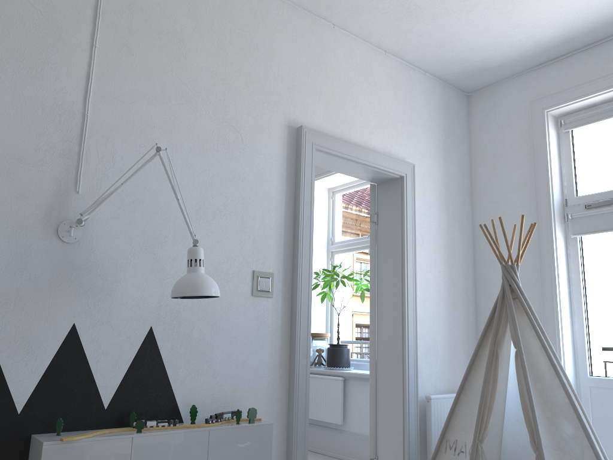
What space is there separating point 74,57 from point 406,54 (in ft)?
7.23

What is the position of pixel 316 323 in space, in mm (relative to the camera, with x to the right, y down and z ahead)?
(101, 910, 5447)

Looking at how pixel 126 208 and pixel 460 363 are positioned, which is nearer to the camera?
pixel 126 208

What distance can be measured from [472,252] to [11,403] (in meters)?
3.05

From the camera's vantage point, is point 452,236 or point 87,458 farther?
point 452,236

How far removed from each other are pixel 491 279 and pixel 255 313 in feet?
6.29

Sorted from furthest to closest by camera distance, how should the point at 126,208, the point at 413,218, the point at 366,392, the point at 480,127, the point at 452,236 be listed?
the point at 366,392
the point at 480,127
the point at 452,236
the point at 413,218
the point at 126,208

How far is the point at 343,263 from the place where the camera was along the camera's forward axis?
5.53 metres

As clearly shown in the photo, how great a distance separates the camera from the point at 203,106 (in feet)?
8.60

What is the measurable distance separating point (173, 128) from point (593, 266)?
2680mm

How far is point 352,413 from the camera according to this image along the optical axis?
4.63m

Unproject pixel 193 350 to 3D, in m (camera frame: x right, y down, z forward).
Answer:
(-0.51, 0.53, 2.41)

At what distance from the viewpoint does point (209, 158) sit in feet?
8.55

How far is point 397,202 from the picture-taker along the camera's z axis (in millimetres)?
3456

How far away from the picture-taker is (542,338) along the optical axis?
272 centimetres

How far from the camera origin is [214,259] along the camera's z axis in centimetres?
254

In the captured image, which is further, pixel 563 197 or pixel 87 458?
pixel 563 197

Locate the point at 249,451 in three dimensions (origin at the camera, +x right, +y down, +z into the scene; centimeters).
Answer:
(-25, 95, 232)

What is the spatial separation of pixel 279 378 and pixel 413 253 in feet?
4.07

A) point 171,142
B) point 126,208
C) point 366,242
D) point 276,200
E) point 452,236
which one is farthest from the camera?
point 366,242

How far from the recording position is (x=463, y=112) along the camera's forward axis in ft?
13.4

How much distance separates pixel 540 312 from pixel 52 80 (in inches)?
121

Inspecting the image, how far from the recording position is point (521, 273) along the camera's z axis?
11.8 ft
